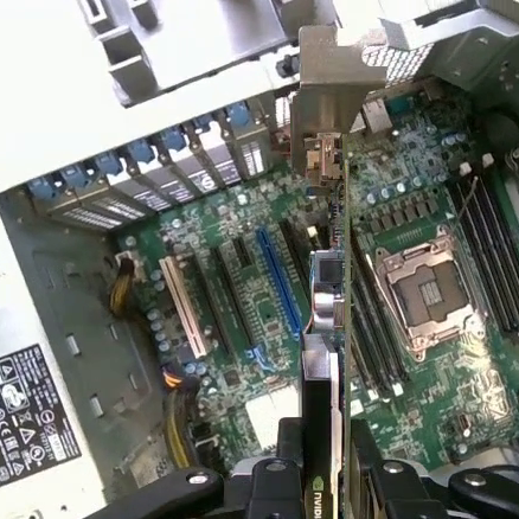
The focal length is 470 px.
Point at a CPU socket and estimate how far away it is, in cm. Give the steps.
Location: (421, 281)
Edge pixels: (411, 248), (442, 340)
Apparent span = √((442 - 411)² + (340 - 248)²) = 97 px
Physical span ≈ 8.1 cm
Depth = focal length · physical span / apparent span = 470 · 8.1 / 97 = 39.2 cm
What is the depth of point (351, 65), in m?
0.135
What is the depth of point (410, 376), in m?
0.396
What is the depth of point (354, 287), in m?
0.390
